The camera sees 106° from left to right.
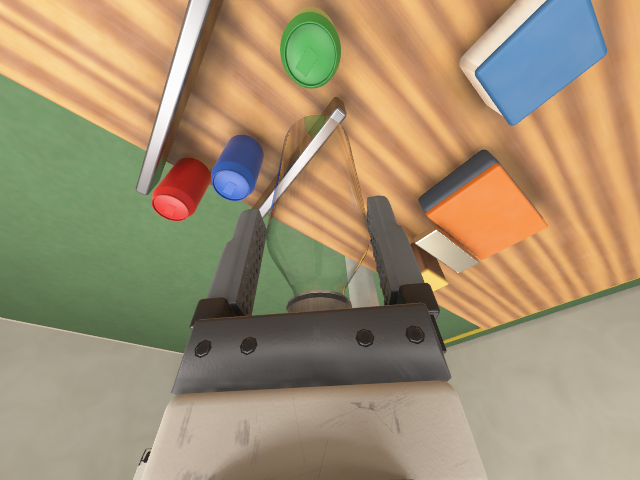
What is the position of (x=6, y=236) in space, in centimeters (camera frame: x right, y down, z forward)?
(-219.0, -2.4, 168.1)

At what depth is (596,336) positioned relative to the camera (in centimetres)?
233.1

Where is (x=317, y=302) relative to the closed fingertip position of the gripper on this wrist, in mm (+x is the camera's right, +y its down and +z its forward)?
(2, 39, -33)

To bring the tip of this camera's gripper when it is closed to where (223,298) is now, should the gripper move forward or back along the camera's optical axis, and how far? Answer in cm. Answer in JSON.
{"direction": "back", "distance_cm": 4.3}

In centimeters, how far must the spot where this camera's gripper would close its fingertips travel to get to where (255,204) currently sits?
41.8

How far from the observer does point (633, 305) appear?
2233 millimetres

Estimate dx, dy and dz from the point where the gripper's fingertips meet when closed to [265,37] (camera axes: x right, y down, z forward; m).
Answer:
(-0.072, -0.264, 0.200)

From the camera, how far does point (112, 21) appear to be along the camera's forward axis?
31.6 cm

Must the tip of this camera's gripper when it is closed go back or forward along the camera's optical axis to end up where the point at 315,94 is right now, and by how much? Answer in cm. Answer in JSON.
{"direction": "forward", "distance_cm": 25.1}

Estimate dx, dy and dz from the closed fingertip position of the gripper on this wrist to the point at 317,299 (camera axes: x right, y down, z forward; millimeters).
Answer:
(2, 38, -32)

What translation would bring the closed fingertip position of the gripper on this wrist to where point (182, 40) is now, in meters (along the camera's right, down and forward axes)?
(-0.162, -0.225, 0.159)

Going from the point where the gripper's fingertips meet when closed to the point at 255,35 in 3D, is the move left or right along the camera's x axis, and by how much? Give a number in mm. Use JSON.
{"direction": "left", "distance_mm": 85}

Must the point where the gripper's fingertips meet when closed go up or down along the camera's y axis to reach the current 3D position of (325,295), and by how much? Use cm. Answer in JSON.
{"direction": "down", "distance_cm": 3.7}

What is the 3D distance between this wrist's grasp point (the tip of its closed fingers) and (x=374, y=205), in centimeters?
3.3

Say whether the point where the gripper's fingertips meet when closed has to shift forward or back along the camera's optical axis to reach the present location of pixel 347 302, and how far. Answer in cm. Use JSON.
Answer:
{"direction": "back", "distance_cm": 2.5}

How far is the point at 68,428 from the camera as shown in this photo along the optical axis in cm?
244.9

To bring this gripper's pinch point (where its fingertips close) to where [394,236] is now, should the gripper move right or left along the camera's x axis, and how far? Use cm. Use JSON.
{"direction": "right", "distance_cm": 3.4}

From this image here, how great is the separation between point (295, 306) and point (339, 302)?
18 mm
